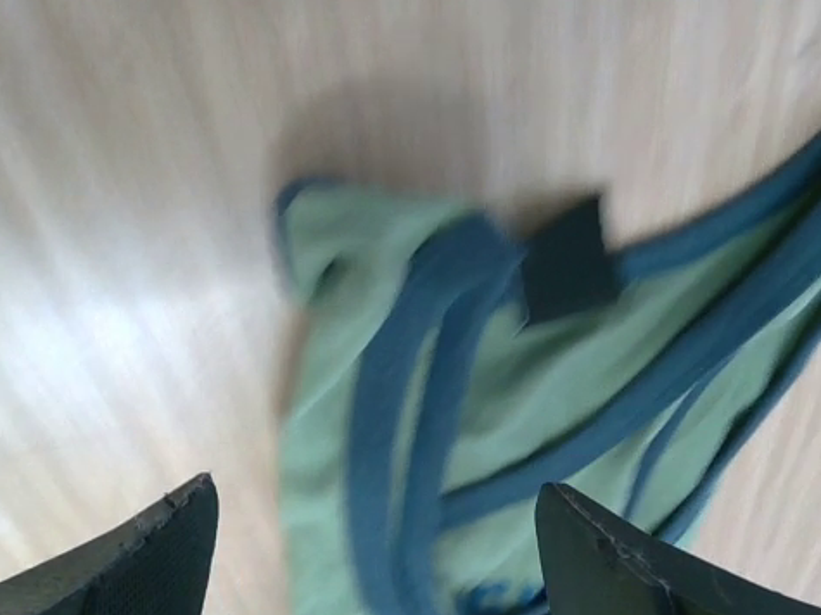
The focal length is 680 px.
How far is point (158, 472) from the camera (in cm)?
23.1
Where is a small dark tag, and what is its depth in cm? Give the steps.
Pixel: (567, 258)
Opposite edges: (553, 217), (575, 311)
Apparent span = sqrt((575 - 553)^2 + (311 - 217)^2) = 97 px
Real span ≈ 3.2 cm
Depth = focal length * real span / apparent span = 680 * 3.2 / 97 = 22.4 cm
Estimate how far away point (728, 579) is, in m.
0.089
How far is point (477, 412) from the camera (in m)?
0.245
